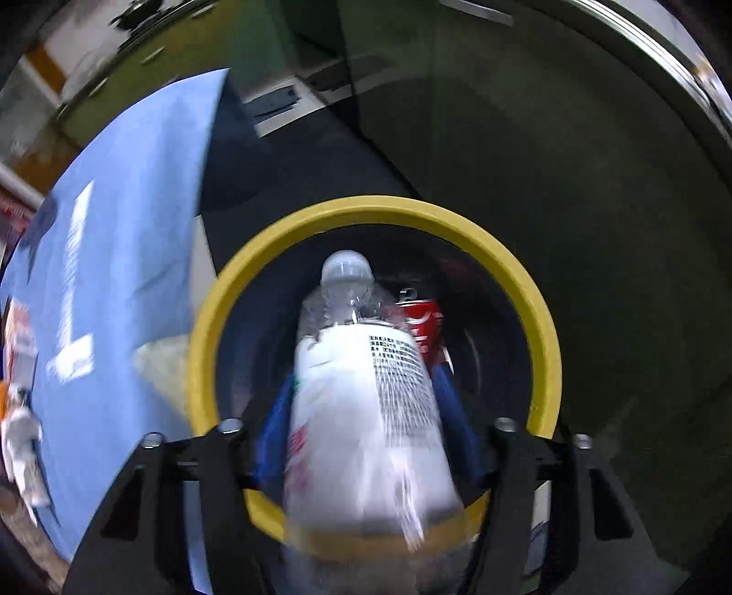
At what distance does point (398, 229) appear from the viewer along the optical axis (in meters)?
0.19

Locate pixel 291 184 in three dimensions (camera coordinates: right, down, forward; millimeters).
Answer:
(-286, -470, 1033)

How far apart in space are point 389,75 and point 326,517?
2.550 ft

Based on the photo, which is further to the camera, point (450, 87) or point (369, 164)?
point (369, 164)

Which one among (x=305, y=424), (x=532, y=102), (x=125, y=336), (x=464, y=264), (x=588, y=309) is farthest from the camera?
(x=588, y=309)

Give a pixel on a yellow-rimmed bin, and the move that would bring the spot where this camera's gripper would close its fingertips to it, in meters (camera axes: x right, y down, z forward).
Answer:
(540,320), offset (0.111, -0.025, 0.022)

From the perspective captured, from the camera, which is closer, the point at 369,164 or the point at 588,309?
the point at 588,309

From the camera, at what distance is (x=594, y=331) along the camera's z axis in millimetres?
383

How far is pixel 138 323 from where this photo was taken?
0.438 ft

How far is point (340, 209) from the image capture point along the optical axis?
0.600 feet

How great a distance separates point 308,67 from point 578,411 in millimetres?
1750

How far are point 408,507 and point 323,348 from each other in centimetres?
6.3

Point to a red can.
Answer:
(422, 320)

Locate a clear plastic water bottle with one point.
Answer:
(361, 412)

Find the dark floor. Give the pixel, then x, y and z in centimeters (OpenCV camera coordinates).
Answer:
(525, 160), at (26.0, -22.6, 35.3)

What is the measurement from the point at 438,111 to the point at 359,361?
59.1 centimetres

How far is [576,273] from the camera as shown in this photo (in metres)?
0.38

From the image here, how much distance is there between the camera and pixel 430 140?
58.9cm

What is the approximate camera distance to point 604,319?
13.61 inches

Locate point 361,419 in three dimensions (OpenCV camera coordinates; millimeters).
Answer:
(-1, 36, 80)

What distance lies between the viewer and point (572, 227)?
338 millimetres
